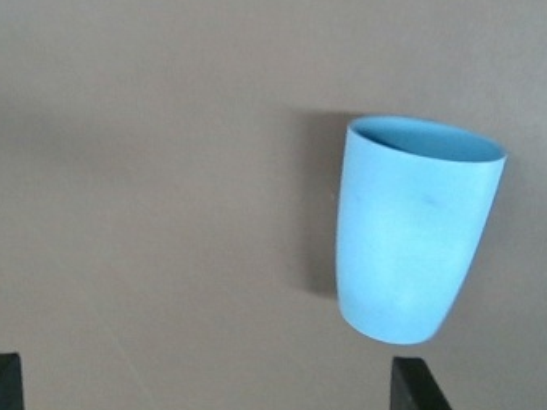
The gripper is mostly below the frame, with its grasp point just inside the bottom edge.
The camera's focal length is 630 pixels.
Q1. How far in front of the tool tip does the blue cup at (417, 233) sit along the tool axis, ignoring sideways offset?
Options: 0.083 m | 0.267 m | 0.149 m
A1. 0.149 m

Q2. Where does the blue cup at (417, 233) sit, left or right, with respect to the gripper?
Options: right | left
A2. right

